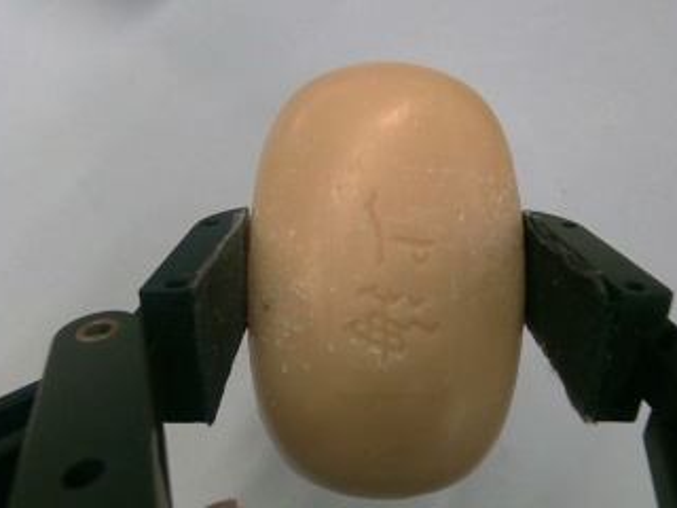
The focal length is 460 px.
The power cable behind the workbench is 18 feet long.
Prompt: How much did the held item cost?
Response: Can't tell from the photo.

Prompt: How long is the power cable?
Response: The power cable is 18 feet long.

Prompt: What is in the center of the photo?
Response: A tan, rounded bar, likely soap.

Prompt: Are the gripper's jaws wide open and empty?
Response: No, the jaws are holding something between them.

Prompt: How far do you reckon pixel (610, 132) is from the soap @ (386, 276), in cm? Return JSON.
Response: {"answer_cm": 17.8}

